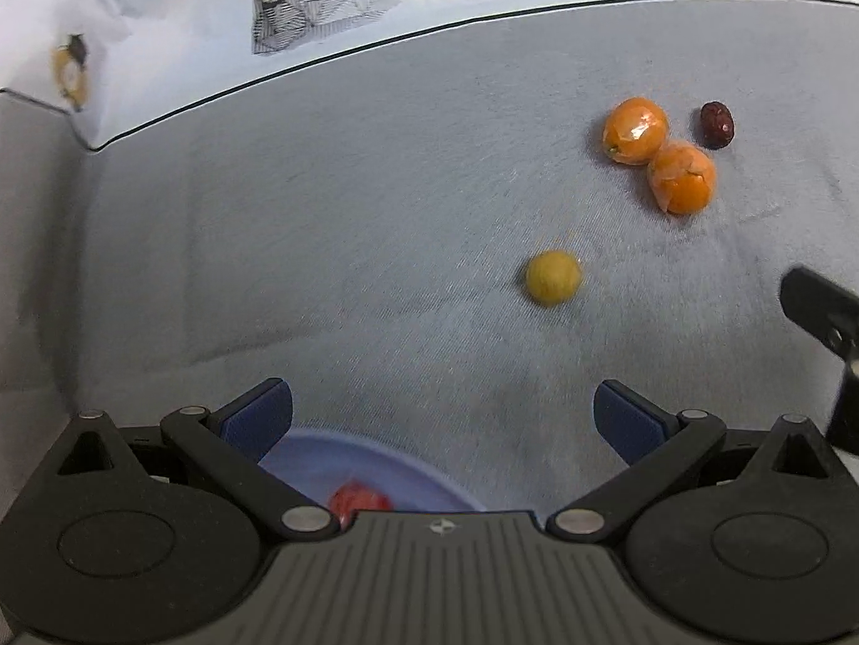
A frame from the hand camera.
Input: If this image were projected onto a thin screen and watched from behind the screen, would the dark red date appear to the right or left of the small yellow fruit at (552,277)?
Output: Left
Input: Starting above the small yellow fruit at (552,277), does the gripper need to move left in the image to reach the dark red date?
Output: No
